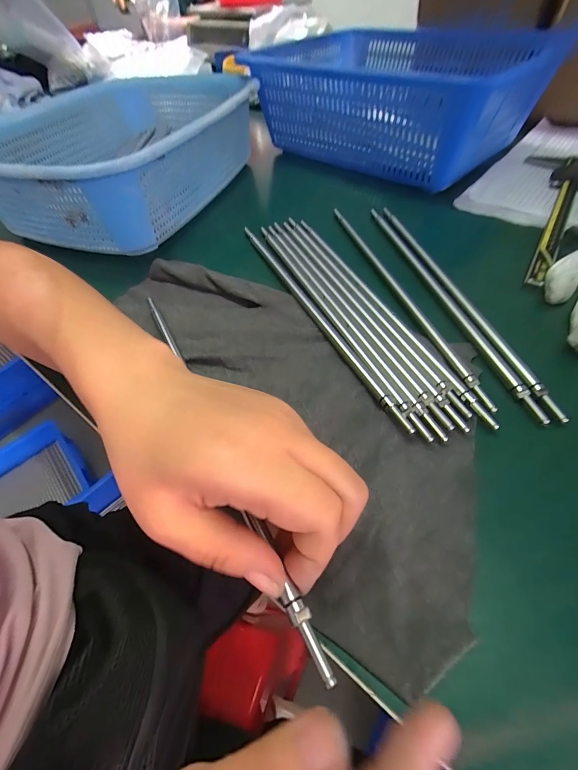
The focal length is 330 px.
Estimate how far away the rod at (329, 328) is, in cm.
26.4
